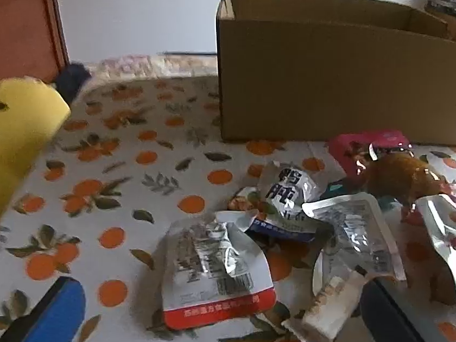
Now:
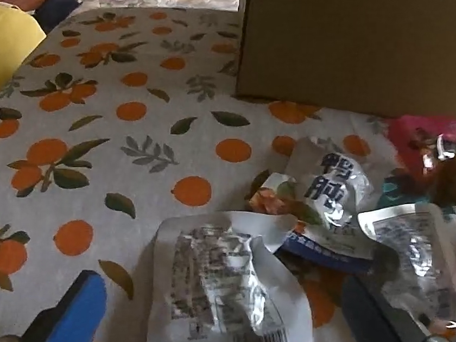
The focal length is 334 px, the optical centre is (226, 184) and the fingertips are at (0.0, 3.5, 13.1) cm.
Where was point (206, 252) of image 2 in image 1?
[198, 233]
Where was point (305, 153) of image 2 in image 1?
[270, 173]
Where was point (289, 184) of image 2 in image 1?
[256, 192]
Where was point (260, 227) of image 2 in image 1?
[235, 218]
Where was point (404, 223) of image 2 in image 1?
[342, 208]
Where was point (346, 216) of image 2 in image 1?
[296, 208]
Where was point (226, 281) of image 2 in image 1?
[210, 246]
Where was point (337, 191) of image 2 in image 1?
[289, 192]
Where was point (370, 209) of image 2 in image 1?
[313, 201]
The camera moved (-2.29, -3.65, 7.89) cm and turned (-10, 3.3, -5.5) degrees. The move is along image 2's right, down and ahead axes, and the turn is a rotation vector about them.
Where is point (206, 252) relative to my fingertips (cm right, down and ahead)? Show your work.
In image 1: (198, 233)
Lens distortion: small
Without the rotation = (198, 233) rotated by (10, -3.3, 5.5) degrees = (177, 171)
Shift in y = 171 - 252 = -81 px
Pixels from centre = 171 - 184 = -13 px
Depth = (focal length * move down - pixels from centre * move ahead) / shift = (334 * (-3.65) - (-13) * 7.89) / (-81) = (-1219.1 - (-102.57)) / (-81) = -1116.53 / (-81) = 13.8 cm
Right of the camera = (x - centre x) * depth / focal length = (206 - 226) * 13.8 / 334 = -0.8 cm
Down from the camera = (y - centre y) * depth / focal length = (252 - 184) * 13.8 / 334 = 2.8 cm
From the fingertips = (right, down, depth) - fingertips = (-0.8, 2.8, 13.8) - (0.0, 3.5, 13.1) = (-0.8, -0.7, 0.7) cm
Between the fingers? maybe
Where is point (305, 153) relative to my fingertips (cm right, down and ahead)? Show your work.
In image 1: (270, 173)
Lens distortion: small
Without the rotation = (270, 173) rotated by (10, -3.3, 5.5) degrees = (255, 117)
Shift in x = 255 - 305 = -50 px
Pixels from centre = 255 - 226 = 29 px
Depth = (focal length * move right - pixels from centre * move ahead) / shift = (334 * (-2.29) - 29 * 7.89) / (-50) = (-764.86 - 228.81) / (-50) = -993.67 / (-50) = 19.9 cm
Right of the camera = (x - centre x) * depth / focal length = (305 - 226) * 19.9 / 334 = 4.7 cm
Down from the camera = (y - centre y) * depth / focal length = (153 - 184) * 19.9 / 334 = -1.8 cm
From the fingertips = (right, down, depth) - fingertips = (4.7, -1.8, 19.9) - (0.0, 3.5, 13.1) = (4.7, -5.3, 6.8) cm
Between the fingers? no
